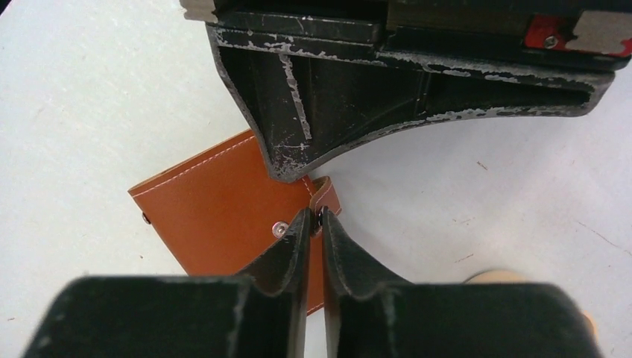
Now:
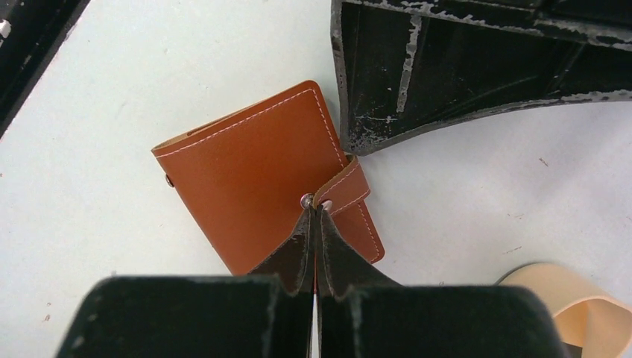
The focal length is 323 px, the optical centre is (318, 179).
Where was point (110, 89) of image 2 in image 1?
[29, 99]
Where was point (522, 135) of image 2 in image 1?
[455, 139]
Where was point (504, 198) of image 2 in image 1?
[447, 203]
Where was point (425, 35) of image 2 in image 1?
moved
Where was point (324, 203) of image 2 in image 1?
moved
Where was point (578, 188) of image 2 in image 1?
[521, 192]
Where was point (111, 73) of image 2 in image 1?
[29, 83]
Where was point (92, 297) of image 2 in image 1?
on the gripper
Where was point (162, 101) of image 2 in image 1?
[83, 110]
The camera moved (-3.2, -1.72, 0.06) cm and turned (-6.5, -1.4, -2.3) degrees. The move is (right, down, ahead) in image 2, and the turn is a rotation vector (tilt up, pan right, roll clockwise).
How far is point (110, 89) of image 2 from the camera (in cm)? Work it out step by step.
Same point in image 1: (29, 99)
Lens distortion: small
With the camera's turn undone = (29, 99) rotated by (6.5, 1.4, 2.3) degrees = (37, 49)
Disparity in x = 37 − 110 = -73 px
Pixels from centre = 37 − 318 = -281 px
Depth = (focal length × move right − pixels from centre × move ahead) ÷ disparity = (323 × (-3.2) − (-281) × 0.06) ÷ (-73) = (-1033.6 − (-16.86)) ÷ (-73) = -1016.74 ÷ (-73) = 13.9 cm
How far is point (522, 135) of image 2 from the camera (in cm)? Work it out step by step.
Same point in image 1: (455, 139)
Lens distortion: small
With the camera's turn undone = (455, 139) rotated by (6.5, 1.4, 2.3) degrees = (470, 106)
Disparity in x = 470 − 522 = -52 px
Pixels from centre = 470 − 318 = 152 px
Depth = (focal length × move right − pixels from centre × move ahead) ÷ disparity = (323 × (-3.2) − 152 × 0.06) ÷ (-52) = (-1033.6 − 9.12) ÷ (-52) = -1042.72 ÷ (-52) = 20.1 cm
